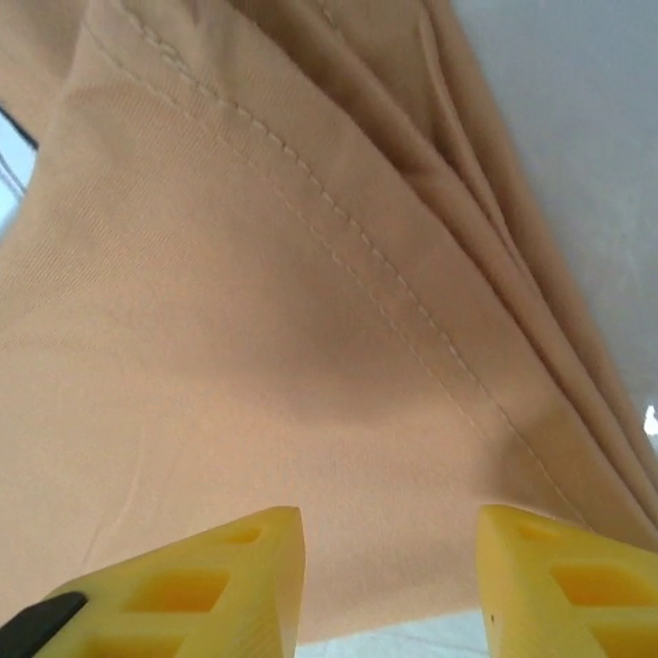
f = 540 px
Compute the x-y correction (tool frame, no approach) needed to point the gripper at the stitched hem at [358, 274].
The move is 0.5 cm to the left and 4.0 cm up.
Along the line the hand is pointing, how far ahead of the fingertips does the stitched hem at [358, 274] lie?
1.9 cm along the approach axis.
